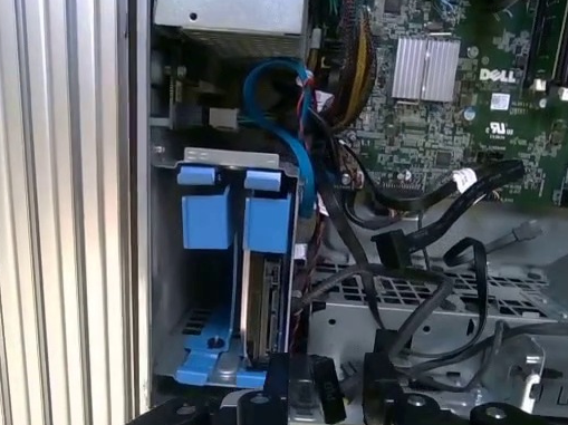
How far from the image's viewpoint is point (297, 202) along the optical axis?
211 mm

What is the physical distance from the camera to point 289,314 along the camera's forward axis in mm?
230

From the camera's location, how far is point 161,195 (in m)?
0.231

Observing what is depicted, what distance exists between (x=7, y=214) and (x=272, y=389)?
356 mm

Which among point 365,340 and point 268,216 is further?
point 365,340

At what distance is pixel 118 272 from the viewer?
0.388m

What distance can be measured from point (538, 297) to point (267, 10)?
0.883 feet

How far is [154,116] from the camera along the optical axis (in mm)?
208

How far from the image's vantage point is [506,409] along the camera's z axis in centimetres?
10.4

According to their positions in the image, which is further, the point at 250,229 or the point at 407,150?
the point at 407,150

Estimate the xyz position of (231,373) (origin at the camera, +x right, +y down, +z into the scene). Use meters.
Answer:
(-0.028, 0.086, 0.232)

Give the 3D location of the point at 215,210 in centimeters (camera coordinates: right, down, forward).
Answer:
(-3.2, -0.1, 21.0)

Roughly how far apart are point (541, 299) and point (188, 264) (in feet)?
0.811

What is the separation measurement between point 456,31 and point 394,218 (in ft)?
0.457

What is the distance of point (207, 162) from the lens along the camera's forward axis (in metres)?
0.206

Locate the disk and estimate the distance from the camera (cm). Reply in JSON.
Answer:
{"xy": [265, 307], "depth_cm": 22.5}

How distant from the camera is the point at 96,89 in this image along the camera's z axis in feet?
1.177

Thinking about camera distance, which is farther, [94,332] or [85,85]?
[94,332]

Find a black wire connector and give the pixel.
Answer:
(328, 392)

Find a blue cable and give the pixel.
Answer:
(306, 181)
